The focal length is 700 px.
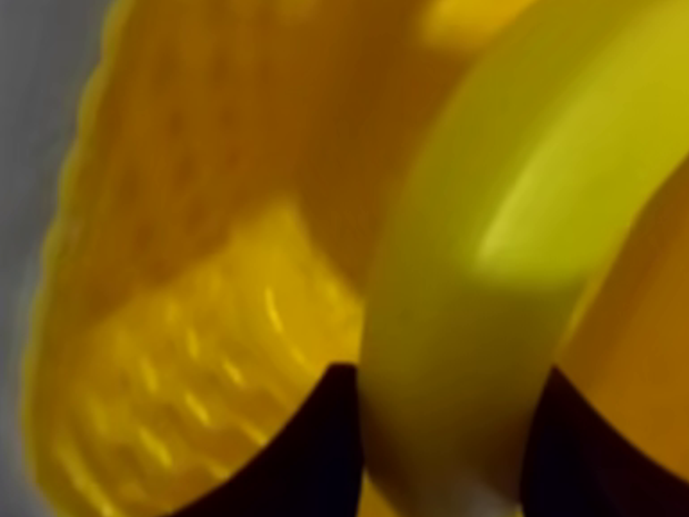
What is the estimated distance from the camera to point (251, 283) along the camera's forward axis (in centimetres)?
22.2

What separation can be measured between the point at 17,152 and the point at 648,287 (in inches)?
9.43

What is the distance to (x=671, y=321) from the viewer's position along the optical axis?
0.675 feet

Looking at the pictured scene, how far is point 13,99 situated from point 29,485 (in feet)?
0.59

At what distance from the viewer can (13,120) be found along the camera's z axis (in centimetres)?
24.7

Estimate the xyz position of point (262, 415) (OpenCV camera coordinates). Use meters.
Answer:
(-0.026, 0.049, 0.213)

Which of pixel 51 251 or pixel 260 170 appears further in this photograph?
pixel 51 251

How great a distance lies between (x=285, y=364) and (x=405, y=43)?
0.11 metres

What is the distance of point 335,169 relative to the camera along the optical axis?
224mm

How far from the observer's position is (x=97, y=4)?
0.23 meters

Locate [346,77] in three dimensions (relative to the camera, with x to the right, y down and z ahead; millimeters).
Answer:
(0, -56, 212)

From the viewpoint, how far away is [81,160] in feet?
0.81

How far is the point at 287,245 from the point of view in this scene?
22.7 centimetres

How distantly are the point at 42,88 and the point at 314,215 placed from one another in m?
0.12

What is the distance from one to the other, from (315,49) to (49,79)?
11.1 centimetres

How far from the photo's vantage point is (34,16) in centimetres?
23.5

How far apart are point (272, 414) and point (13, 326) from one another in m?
0.14

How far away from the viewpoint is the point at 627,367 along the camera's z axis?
217 millimetres

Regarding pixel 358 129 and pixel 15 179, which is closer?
pixel 358 129

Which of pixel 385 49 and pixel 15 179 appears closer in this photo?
pixel 385 49

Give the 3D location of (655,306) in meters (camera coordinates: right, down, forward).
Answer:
(0.102, 0.016, 0.212)
